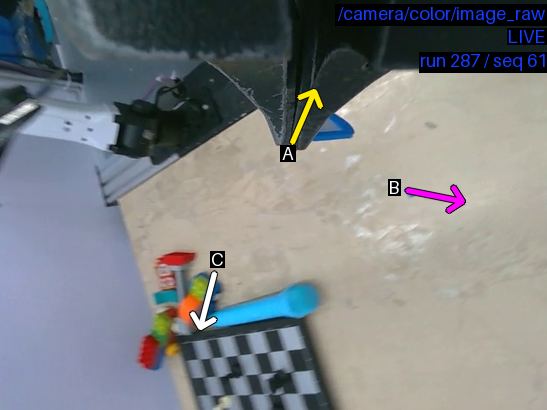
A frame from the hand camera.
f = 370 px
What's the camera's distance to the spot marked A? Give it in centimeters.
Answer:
Approximately 8.7 centimetres
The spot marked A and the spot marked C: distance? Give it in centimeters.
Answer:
Approximately 70.2 centimetres
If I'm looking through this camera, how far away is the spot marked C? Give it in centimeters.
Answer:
Approximately 71.8 centimetres
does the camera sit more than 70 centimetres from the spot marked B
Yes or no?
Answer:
No
